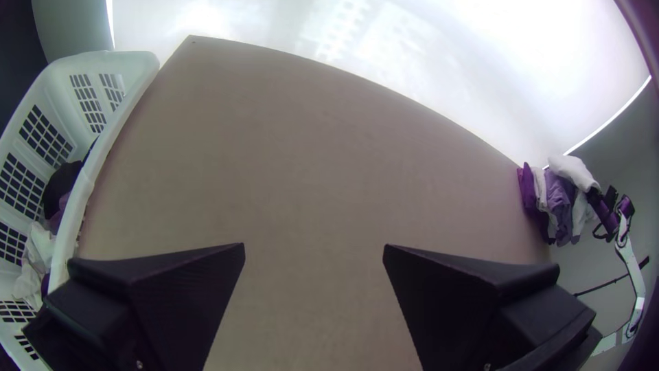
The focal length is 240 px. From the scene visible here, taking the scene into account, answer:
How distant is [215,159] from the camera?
26.3cm

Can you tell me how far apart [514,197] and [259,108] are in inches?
26.80

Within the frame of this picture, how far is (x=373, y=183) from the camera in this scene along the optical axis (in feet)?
1.06

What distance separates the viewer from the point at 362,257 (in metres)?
0.27

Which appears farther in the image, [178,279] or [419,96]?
[419,96]

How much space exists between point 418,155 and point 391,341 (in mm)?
300

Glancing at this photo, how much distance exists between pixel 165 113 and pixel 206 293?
0.29 m

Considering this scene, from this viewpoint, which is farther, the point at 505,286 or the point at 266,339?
the point at 266,339

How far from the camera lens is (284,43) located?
539mm

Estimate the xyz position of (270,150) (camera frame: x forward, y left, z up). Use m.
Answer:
(0.291, 0.054, 0.049)

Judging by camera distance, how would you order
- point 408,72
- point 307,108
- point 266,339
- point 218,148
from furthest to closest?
point 408,72
point 307,108
point 218,148
point 266,339

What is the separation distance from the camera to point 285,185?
27.9cm

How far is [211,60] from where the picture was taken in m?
0.33

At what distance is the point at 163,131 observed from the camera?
253mm

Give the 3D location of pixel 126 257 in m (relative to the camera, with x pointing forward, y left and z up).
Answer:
(0.184, 0.196, -0.071)

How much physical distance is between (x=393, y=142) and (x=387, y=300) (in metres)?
0.25

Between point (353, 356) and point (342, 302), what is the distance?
6.9 centimetres

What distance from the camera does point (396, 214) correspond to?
31.6 cm

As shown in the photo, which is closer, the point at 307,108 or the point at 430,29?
the point at 307,108

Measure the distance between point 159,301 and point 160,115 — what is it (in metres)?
0.30

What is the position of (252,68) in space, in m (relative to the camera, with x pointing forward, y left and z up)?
(0.343, 0.099, 0.199)

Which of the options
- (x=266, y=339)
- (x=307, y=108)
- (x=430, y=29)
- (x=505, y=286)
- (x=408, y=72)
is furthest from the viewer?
(x=408, y=72)

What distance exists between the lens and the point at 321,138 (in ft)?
1.07
